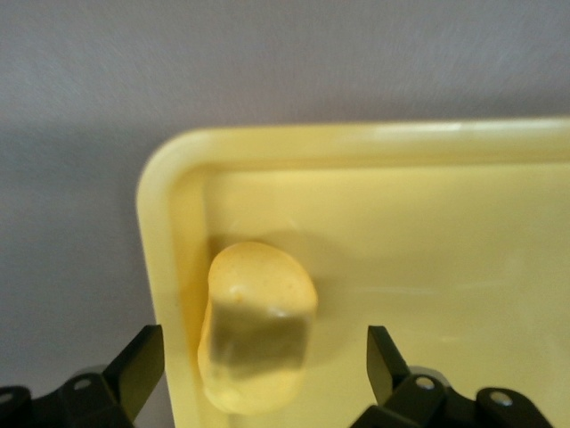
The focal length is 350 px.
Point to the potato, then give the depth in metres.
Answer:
[257, 339], 0.184 metres

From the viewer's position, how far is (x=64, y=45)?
0.540ft

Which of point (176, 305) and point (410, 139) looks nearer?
point (410, 139)

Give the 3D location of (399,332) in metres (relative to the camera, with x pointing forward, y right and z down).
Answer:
(0.214, 0.070, 0.071)

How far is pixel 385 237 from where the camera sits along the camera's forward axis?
0.20m

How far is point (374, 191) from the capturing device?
0.618 feet

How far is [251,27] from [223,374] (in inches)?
7.08

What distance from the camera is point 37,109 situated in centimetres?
17.3

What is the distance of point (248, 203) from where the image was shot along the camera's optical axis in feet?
0.63

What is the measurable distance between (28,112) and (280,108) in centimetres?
12.7

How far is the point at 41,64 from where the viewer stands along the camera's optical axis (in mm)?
167

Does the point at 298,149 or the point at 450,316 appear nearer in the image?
the point at 298,149

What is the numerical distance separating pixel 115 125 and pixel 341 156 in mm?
116

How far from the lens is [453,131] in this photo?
162 mm

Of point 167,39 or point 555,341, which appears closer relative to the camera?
point 167,39

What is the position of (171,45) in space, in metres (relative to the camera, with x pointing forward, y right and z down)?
(0.165, -0.056, -0.082)

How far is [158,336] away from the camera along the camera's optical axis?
0.15m

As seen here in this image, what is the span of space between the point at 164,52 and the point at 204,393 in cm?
19.8
